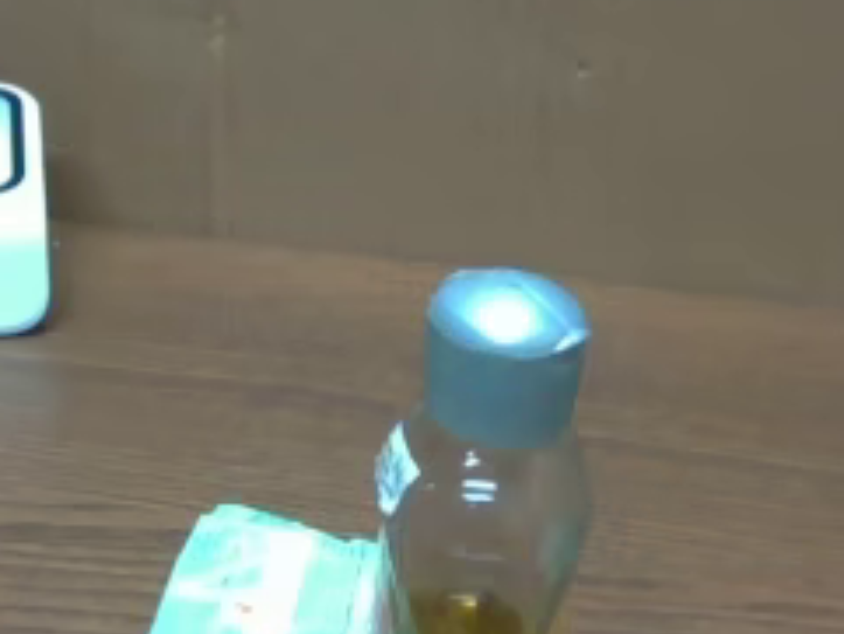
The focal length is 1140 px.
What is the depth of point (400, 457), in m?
0.227
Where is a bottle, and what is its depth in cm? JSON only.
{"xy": [481, 471], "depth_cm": 21.8}
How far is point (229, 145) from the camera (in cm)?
62.8
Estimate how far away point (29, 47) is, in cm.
62.6
